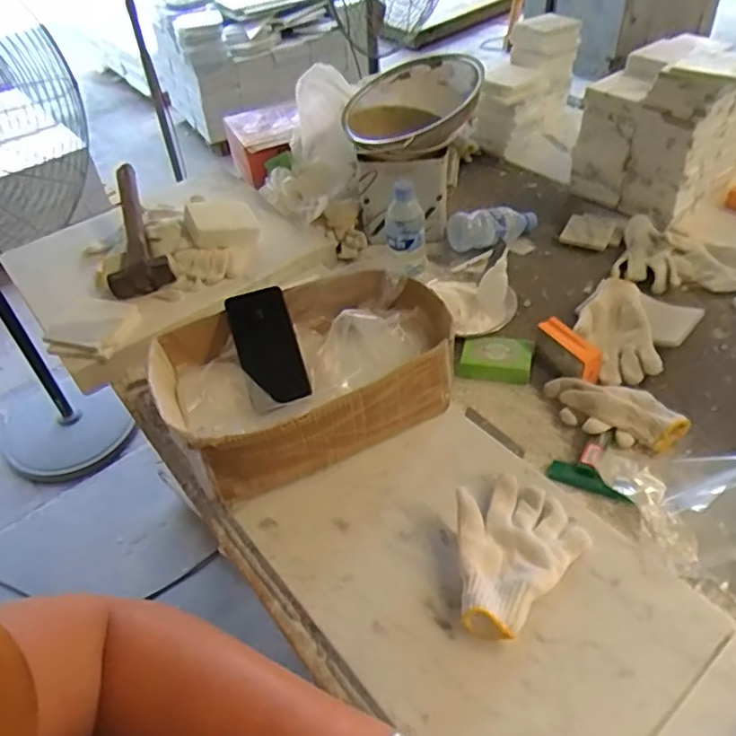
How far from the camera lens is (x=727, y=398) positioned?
76.0 cm

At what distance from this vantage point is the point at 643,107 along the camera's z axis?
36.16 inches

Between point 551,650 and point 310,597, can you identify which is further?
point 310,597

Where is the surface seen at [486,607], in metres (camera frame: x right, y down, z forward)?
(0.112, 0.226, 0.571)

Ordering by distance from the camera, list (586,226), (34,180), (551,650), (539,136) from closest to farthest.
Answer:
(551,650)
(586,226)
(539,136)
(34,180)

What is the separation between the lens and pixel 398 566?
0.644 metres

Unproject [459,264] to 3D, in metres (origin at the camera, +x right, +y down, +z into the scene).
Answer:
(0.151, -0.172, 1.004)

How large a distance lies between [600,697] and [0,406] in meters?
1.812

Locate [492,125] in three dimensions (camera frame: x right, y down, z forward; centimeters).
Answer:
(23.6, -46.1, 115.0)

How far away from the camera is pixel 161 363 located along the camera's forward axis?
0.782 m

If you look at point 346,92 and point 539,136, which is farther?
point 539,136

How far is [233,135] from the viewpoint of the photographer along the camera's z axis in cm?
116.7

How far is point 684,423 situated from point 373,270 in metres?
0.430

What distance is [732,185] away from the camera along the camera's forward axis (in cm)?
103.5

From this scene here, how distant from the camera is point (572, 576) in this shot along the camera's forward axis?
0.617 m

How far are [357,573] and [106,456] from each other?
1259 millimetres

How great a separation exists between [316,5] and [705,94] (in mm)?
1457

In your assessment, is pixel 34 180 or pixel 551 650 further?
pixel 34 180

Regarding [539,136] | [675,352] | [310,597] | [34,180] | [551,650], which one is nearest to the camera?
[551,650]

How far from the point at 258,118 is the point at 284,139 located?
0.304 feet

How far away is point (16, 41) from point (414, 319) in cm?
129.1

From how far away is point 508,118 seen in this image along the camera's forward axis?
113.4 cm

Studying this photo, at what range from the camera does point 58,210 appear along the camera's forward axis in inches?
63.20
